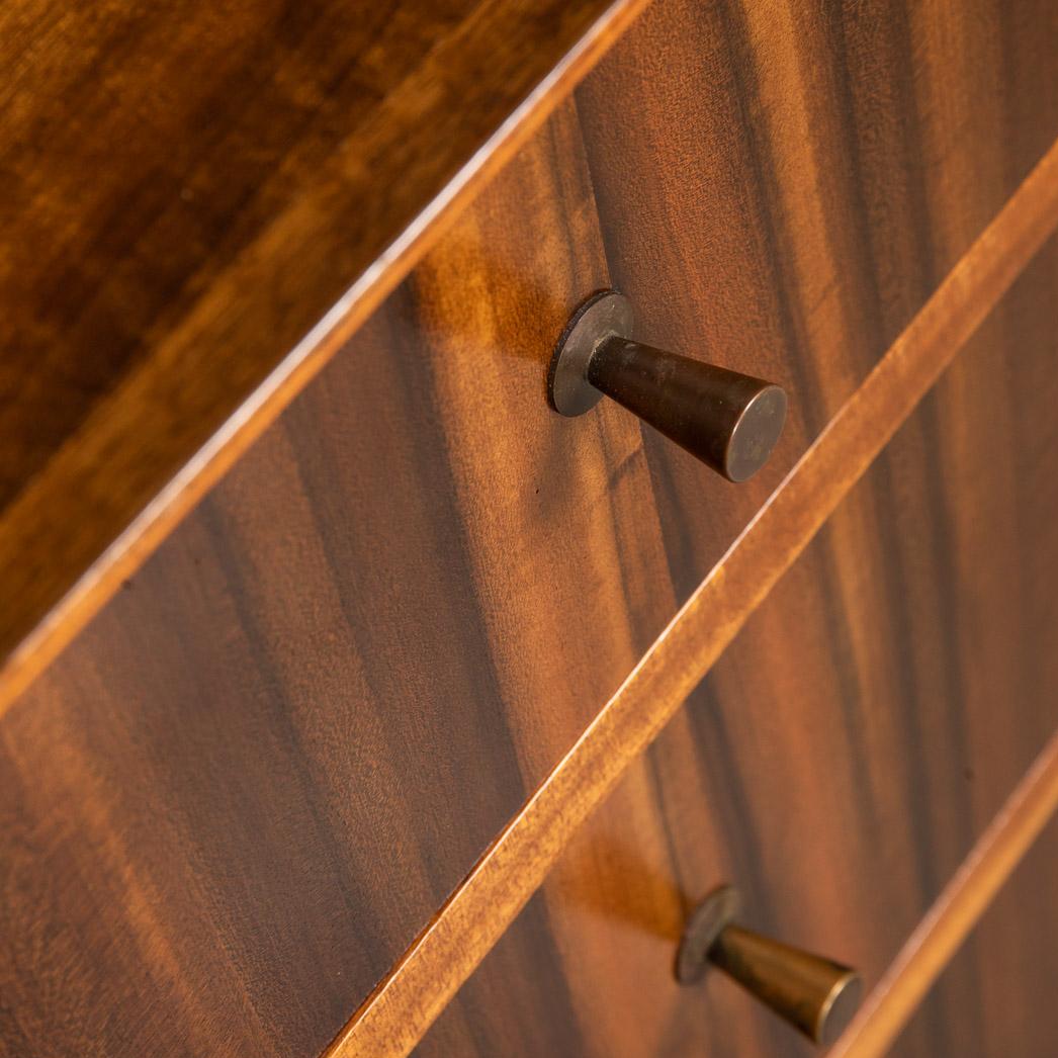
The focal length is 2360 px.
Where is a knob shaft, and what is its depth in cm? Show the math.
Location: (666, 388)
Edge pixels: (560, 338), (775, 444)
Size in the image = √((775 − 560)² + (444 − 338)²) = 240 px
Real size ≈ 3.0 cm
Depth = focal length × real size / size in the image = 2360 × 3.0 / 240 = 29.5 cm
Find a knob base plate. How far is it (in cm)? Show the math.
Location: (583, 348)
Edge pixels: (557, 412), (613, 291)
Size in the image = √((613 − 557)² + (412 − 291)²) = 133 px
Real size ≈ 1.7 cm
Depth = focal length × real size / size in the image = 2360 × 1.7 / 133 = 30.2 cm
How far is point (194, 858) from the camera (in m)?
0.28
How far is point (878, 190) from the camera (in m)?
0.34
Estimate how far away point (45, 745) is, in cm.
26.2
